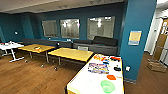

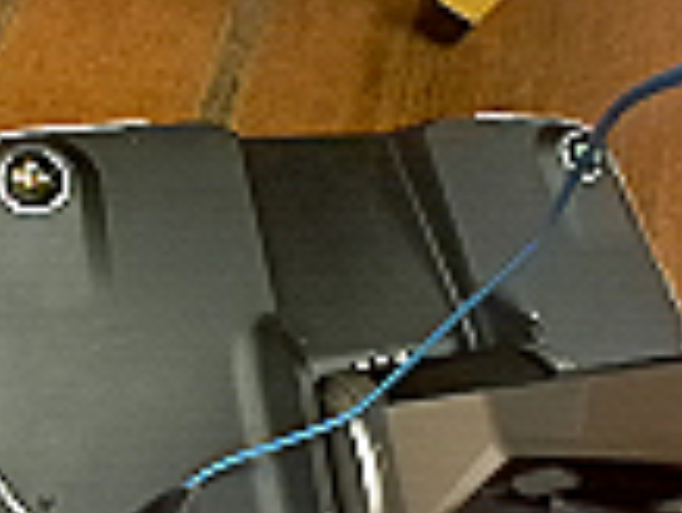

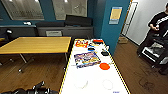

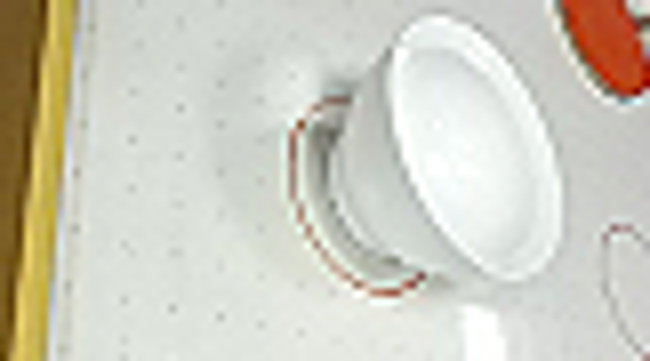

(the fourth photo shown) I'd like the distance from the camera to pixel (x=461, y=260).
Maybe 36.9 centimeters.
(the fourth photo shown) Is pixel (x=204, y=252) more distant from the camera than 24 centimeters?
yes
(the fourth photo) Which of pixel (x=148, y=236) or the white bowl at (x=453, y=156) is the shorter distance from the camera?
That's pixel (x=148, y=236).
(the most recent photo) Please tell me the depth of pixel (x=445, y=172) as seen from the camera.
Around 46.3 centimeters.
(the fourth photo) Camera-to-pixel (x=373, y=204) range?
Around 37.8 centimeters.
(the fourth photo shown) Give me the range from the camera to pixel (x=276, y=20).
Roughly 44.5 centimeters from the viewpoint.
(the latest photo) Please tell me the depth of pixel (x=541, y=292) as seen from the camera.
54.8 centimeters or so.
